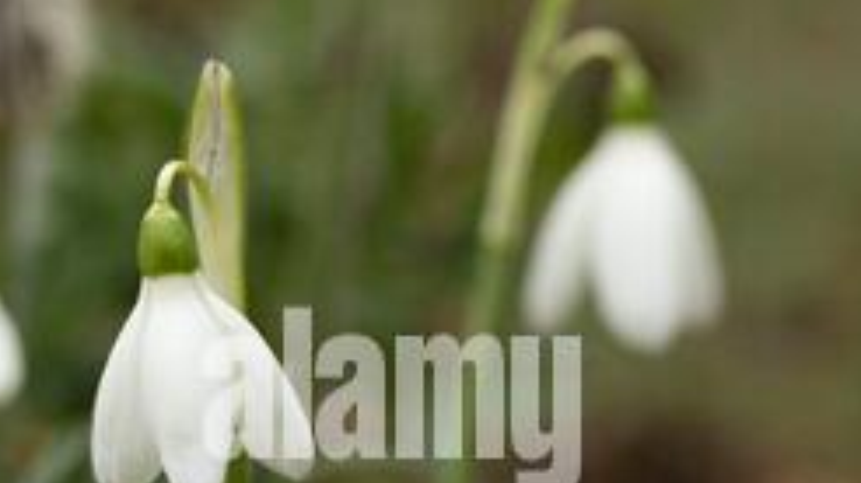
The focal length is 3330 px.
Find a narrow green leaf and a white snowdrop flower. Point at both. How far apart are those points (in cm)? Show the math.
Narrow green leaf: at (218, 180), depth ≈ 32.0 cm
White snowdrop flower: at (190, 386), depth ≈ 31.1 cm
Gap across the image ≈ 2.0 cm
Depth gap = 32.0 − 31.1 = 0.9 cm
Total distance = √(gap across the image² + depth gap²) = √(2.0² + 0.9²) = 2.2 cm
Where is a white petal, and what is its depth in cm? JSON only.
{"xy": [187, 393], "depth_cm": 31.1}
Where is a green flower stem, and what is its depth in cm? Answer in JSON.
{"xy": [484, 309], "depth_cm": 40.6}
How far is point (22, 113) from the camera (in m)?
0.46
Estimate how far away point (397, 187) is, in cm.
47.0
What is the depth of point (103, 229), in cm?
46.8
